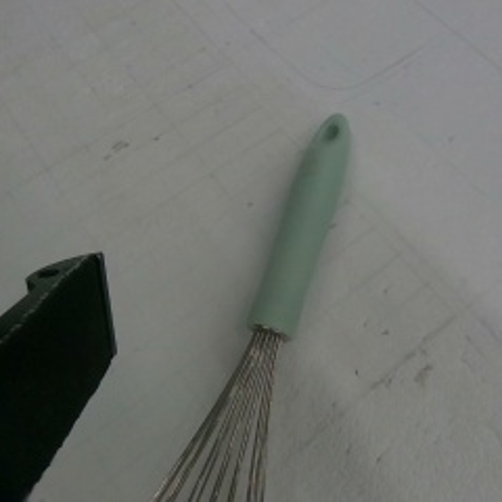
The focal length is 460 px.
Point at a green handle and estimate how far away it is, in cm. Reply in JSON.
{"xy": [310, 206], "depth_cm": 21.5}
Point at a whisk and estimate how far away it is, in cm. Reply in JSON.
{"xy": [224, 454], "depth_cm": 19.2}
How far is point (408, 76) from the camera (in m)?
0.268
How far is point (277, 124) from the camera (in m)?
0.256
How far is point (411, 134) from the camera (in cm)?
25.2
